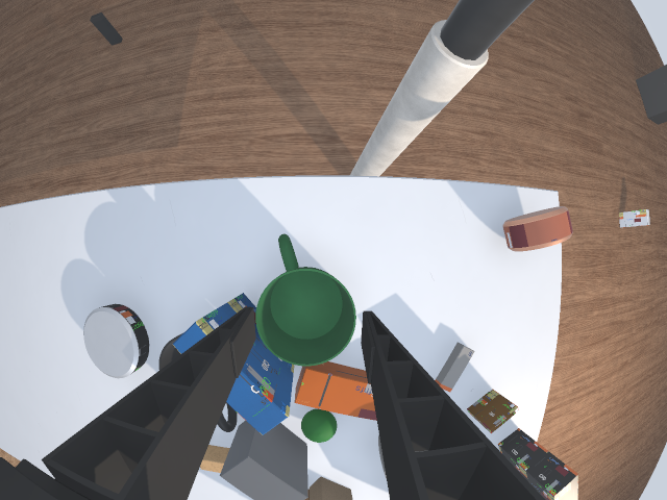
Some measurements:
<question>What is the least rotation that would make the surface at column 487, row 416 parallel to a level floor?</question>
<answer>90 deg</answer>
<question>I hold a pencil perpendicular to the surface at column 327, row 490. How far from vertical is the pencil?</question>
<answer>90 deg</answer>
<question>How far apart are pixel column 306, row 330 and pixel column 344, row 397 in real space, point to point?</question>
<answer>8 cm</answer>
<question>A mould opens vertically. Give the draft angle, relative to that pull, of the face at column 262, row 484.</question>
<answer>90 deg</answer>
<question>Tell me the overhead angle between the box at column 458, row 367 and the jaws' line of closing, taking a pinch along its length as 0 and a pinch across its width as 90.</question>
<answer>62 deg</answer>
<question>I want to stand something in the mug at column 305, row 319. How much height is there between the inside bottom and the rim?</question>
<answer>7 cm</answer>
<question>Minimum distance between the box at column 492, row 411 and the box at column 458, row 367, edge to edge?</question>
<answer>5 cm</answer>
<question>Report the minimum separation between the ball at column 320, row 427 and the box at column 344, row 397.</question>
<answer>1 cm</answer>
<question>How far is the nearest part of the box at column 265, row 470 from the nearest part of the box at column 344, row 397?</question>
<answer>5 cm</answer>
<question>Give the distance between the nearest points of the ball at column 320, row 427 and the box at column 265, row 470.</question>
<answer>2 cm</answer>
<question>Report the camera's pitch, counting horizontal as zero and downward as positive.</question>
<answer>85 deg</answer>
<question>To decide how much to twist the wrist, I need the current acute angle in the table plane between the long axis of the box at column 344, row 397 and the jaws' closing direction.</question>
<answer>16 deg</answer>
